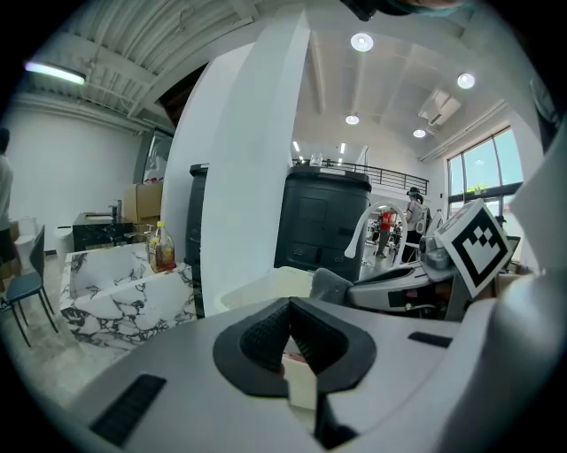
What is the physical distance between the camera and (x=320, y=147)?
524.3 centimetres

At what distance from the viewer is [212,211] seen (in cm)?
41.7

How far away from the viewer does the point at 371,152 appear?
4510mm

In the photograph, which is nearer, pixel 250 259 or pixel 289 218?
pixel 250 259

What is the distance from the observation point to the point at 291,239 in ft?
2.48

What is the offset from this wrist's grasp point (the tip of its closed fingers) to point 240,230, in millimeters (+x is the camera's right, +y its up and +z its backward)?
(-148, 50, -290)

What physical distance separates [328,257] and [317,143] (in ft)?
19.73

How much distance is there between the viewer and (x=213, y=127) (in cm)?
103.1

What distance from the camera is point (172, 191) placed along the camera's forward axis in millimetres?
849

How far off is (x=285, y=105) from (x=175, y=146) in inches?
38.02

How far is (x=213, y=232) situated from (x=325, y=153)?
20.464 ft

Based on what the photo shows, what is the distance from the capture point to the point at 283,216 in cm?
77.6

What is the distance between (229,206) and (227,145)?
0.697 ft

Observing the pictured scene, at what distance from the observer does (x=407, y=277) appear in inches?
4.56

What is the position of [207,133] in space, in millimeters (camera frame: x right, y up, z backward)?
(-745, 918, -1002)

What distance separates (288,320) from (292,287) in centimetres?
37.2

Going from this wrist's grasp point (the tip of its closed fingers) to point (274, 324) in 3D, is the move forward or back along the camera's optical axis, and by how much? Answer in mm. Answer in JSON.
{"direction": "back", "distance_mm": 32}

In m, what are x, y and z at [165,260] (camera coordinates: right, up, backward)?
(-0.438, -0.114, -0.381)

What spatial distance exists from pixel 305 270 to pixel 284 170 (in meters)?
0.54

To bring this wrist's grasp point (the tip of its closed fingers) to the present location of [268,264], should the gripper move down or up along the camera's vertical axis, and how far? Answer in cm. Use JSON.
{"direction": "down", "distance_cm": 10.0}

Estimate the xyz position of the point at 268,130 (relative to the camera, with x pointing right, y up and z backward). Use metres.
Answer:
(-0.056, 0.323, -0.376)

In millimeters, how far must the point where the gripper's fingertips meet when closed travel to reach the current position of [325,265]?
664

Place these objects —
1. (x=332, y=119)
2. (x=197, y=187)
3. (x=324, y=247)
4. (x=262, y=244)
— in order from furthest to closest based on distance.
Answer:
(x=332, y=119), (x=197, y=187), (x=324, y=247), (x=262, y=244)

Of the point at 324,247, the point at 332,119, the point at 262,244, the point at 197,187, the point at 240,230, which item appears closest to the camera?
the point at 240,230

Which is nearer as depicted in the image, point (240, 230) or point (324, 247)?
point (240, 230)

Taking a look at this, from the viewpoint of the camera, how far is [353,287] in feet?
0.53
